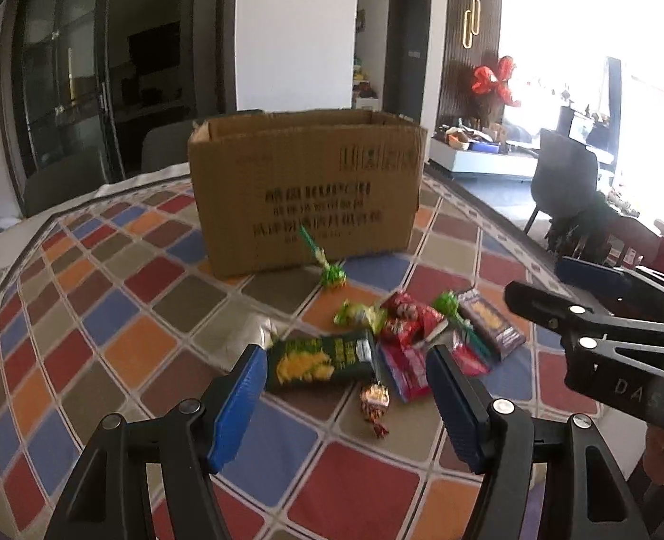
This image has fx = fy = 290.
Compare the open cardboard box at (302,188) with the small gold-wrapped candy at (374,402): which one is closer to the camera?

The small gold-wrapped candy

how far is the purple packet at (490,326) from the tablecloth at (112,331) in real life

38.5 centimeters

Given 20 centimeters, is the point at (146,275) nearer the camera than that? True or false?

False

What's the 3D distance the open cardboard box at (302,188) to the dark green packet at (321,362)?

15.6 centimeters

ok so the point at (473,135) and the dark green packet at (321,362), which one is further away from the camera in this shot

The point at (473,135)

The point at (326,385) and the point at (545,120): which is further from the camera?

The point at (545,120)

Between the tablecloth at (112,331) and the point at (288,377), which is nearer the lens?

The point at (288,377)

